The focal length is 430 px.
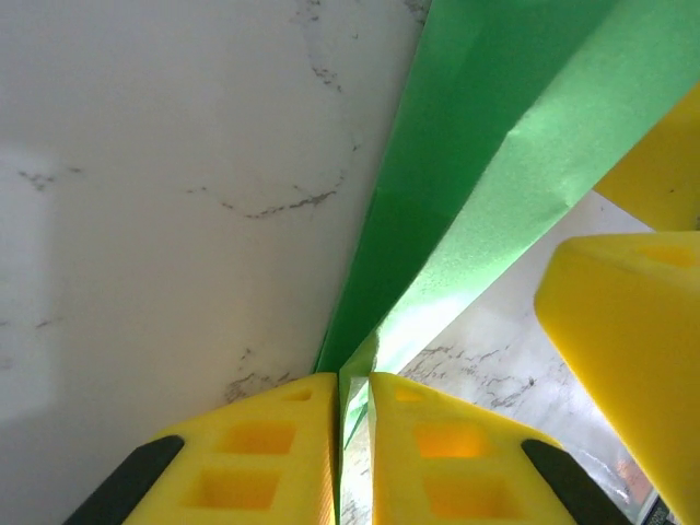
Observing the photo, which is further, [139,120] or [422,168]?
[422,168]

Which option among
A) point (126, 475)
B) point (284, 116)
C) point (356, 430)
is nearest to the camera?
point (126, 475)

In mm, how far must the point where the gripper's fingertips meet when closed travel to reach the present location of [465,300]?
36

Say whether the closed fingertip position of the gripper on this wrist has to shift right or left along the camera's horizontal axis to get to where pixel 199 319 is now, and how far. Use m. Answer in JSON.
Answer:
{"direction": "left", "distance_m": 0.026}

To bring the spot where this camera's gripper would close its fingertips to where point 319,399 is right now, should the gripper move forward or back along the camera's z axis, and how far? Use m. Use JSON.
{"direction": "back", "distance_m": 0.020}

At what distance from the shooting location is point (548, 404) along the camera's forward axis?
0.564 feet

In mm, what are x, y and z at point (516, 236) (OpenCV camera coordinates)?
(39, -6, 99)

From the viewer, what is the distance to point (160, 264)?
6.5 cm

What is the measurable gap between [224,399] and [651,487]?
40.5 centimetres

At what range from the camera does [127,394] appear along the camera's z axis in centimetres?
6.6

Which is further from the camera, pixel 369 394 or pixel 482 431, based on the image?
pixel 369 394

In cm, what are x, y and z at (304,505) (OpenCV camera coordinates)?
(-0.5, 2.9, 5.1)

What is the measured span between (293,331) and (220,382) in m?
0.016

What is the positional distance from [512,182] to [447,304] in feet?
0.103

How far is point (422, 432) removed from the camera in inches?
2.71

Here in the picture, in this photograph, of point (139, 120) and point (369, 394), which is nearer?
point (139, 120)

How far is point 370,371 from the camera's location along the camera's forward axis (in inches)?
3.53

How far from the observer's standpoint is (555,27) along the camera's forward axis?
0.077m

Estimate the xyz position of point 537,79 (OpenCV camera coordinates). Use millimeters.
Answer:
(35, -34, 79)

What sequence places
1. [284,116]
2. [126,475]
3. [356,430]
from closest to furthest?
[126,475] → [284,116] → [356,430]

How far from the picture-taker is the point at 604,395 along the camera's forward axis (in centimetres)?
6.0

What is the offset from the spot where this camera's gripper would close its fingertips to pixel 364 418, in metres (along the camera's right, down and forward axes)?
(0.003, 0.008, 0.007)

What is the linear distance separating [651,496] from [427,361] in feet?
1.194

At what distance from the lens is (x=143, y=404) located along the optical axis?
0.068 meters

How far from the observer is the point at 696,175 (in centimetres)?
12.2

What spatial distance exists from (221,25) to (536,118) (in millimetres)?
59
